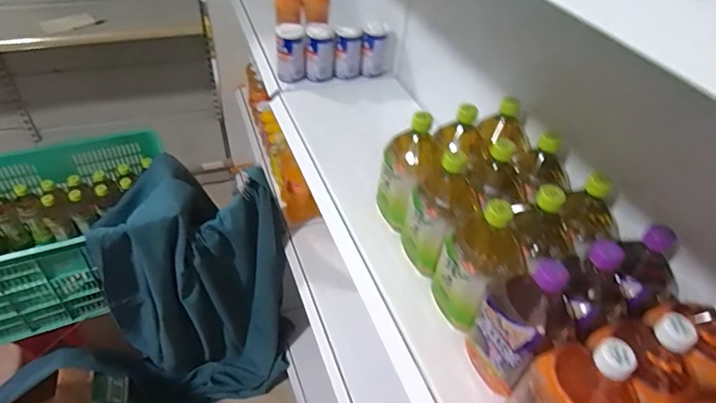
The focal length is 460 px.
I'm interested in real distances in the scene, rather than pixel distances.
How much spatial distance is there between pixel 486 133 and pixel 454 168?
0.19 metres

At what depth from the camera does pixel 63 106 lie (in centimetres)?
221.7

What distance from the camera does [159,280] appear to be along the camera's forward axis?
49.45 inches

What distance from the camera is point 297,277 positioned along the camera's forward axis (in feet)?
4.27

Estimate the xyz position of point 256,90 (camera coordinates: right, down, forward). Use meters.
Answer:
(-0.370, -0.404, 1.669)

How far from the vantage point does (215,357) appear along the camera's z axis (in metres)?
1.55

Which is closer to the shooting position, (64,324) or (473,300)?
(473,300)

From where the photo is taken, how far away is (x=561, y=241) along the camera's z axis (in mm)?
591

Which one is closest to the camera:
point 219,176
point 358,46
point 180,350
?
point 358,46

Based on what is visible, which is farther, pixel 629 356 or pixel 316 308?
pixel 316 308

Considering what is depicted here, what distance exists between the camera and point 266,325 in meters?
1.48

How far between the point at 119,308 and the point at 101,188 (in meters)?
0.34

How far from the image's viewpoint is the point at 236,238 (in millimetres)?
1261

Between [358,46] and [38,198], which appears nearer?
[358,46]

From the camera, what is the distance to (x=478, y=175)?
0.68 m

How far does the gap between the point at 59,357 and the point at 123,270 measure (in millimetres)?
319

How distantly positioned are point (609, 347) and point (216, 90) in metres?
2.30

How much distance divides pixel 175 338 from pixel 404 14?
119.7cm

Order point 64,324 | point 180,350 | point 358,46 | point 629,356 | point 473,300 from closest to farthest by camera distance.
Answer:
point 629,356
point 473,300
point 358,46
point 64,324
point 180,350

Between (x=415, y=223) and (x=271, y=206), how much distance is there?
66.5cm

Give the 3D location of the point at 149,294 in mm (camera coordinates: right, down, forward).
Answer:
(-575, 257, 1259)

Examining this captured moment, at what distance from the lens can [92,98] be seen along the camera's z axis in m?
2.24

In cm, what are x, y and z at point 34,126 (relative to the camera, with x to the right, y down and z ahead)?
(-158.5, -36.6, 224.1)
